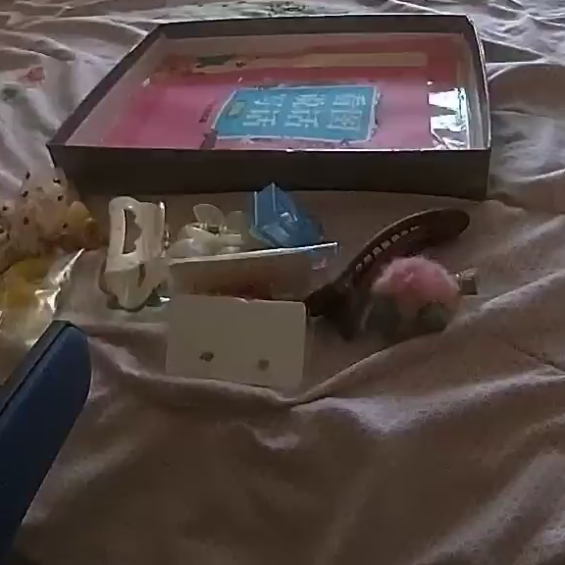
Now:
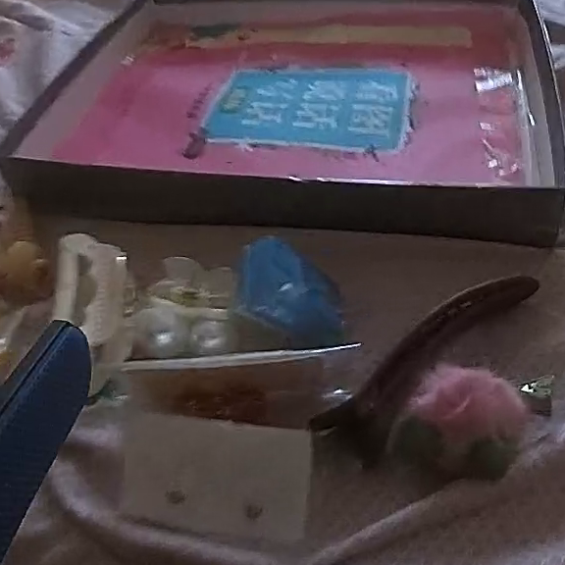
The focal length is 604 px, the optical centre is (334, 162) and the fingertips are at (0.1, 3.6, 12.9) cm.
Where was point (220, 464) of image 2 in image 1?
[239, 330]
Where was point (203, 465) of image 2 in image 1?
[226, 332]
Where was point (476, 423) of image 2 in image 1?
[420, 292]
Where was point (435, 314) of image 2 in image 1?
[391, 229]
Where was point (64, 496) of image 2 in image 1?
[120, 367]
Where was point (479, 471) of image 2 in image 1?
[425, 329]
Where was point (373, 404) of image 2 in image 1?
[348, 285]
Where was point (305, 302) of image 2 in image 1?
[298, 227]
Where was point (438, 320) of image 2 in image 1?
[394, 234]
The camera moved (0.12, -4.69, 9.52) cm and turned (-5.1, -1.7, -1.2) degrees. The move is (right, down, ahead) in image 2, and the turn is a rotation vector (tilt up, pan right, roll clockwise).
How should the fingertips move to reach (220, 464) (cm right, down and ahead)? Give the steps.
In image 1: (239, 330)
Lens distortion: too large to triangulate
Depth by eye ≈ 17.6 cm
Right of the camera ≈ -3.7 cm
Down from the camera ≈ 9.8 cm
Offset = (right, down, depth) - fingertips = (-3.7, 9.8, 17.6) - (0.1, 3.6, 12.9) = (-3.8, 6.2, 4.7) cm
If I closed now, would that point be between the fingertips? no
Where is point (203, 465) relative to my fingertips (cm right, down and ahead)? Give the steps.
In image 1: (226, 332)
Lens distortion: too large to triangulate
Depth by eye ≈ 17.6 cm
Right of the camera ≈ -4.3 cm
Down from the camera ≈ 9.9 cm
Offset = (right, down, depth) - fingertips = (-4.3, 9.9, 17.6) - (0.1, 3.6, 12.9) = (-4.4, 6.3, 4.7) cm
If I closed now, would that point be between the fingertips? no
